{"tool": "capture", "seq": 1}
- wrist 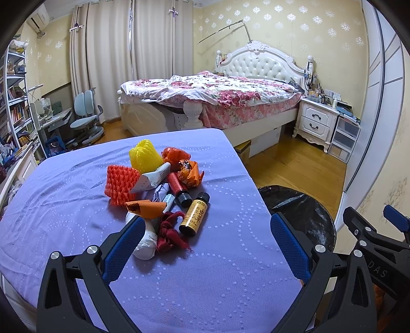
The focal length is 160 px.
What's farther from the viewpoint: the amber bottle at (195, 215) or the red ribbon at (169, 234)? The amber bottle.
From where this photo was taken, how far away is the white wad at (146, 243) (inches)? ~6.3 in.
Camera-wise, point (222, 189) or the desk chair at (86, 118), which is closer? Point (222, 189).
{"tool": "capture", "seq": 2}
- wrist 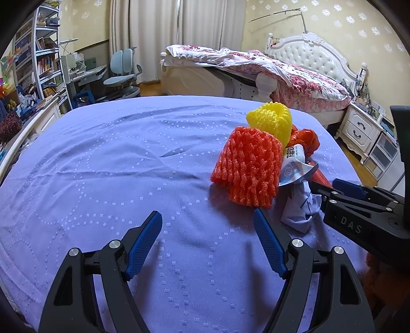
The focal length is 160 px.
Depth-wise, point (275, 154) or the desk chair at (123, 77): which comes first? Point (275, 154).
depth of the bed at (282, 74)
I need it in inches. ~19.4 in.
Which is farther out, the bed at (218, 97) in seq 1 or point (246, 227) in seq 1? The bed at (218, 97) in seq 1.
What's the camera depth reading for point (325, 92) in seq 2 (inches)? ~29.9 in.
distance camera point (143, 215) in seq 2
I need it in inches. ~5.3 in.
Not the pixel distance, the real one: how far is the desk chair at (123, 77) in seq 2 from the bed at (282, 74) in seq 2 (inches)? ~80.5 in.
